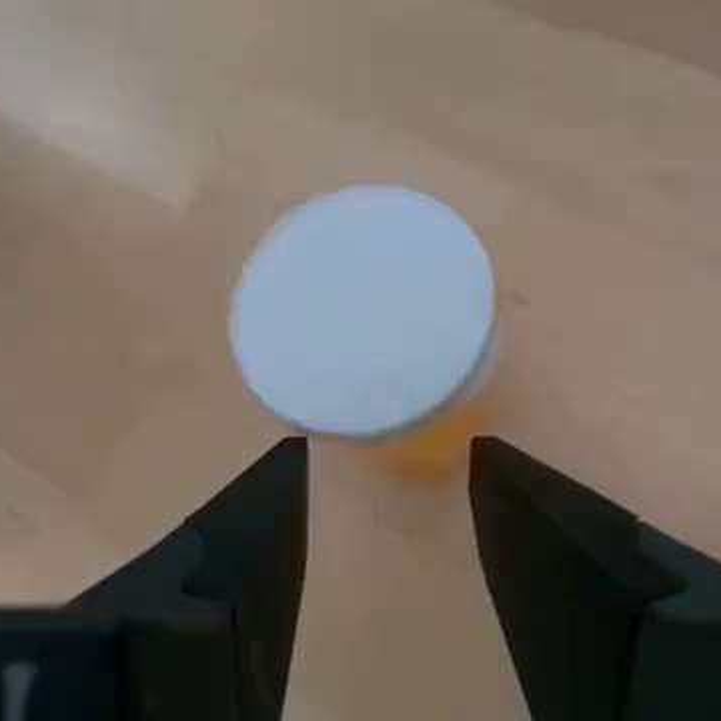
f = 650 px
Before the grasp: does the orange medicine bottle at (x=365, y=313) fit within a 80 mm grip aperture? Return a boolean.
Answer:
True
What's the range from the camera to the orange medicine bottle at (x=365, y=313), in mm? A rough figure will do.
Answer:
105
